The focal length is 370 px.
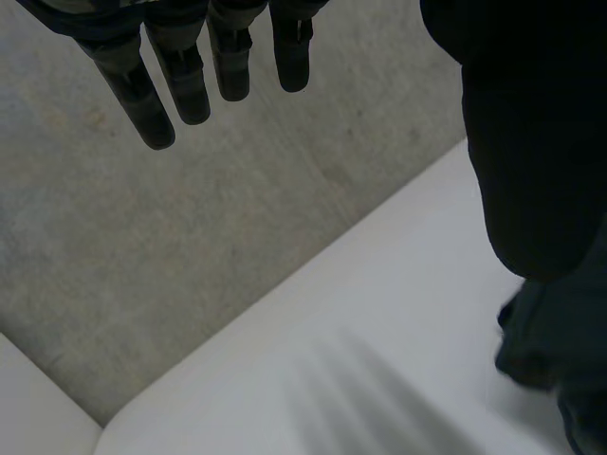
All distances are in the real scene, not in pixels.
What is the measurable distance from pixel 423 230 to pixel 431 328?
0.200 meters

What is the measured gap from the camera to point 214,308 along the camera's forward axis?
673 mm

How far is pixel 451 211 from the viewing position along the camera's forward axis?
509 millimetres

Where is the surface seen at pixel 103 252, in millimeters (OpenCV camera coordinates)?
(-332, 37, 613)

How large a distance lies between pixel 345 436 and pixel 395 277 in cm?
20.5

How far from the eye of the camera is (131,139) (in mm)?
606

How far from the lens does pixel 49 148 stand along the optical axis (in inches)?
22.70

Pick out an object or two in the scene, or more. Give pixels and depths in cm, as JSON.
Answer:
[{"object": "grey wall", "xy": [142, 265], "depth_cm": 63.2}]

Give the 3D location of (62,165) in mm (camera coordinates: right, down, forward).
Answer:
(-383, -103, 583)

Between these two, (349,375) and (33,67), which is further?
(33,67)

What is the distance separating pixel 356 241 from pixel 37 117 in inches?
21.32

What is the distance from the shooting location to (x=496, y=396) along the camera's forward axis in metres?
0.246

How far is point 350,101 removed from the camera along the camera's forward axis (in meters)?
0.700

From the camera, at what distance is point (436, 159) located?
76.1cm

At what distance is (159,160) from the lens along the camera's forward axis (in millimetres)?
621

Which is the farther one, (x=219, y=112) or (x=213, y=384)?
(x=219, y=112)

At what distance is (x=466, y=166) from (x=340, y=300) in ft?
1.069

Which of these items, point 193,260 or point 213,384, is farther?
point 193,260
